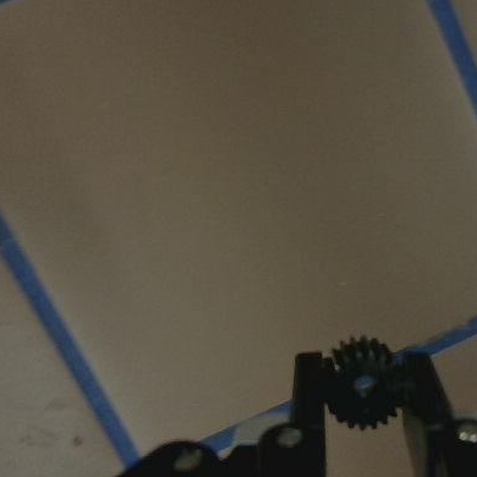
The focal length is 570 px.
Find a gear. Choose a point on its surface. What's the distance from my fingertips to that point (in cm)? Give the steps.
Where the fingertips would meet: at (362, 388), depth ≈ 16.0 cm
Gear: at (362, 398), depth ≈ 13.5 cm
Ahead = object depth - fingertip depth = 13.5 - 16.0 = -2.5 cm
Right of the fingertips ≈ -0.2 cm
Down from the fingertips ≈ -0.7 cm
Total distance = sqrt(ahead^2 + right^2 + down^2) = sqrt((-2.5)^2 + (-0.2)^2 + (-0.7)^2) = 2.6 cm
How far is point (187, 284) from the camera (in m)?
0.280
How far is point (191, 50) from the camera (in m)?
0.263
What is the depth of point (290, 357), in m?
0.291
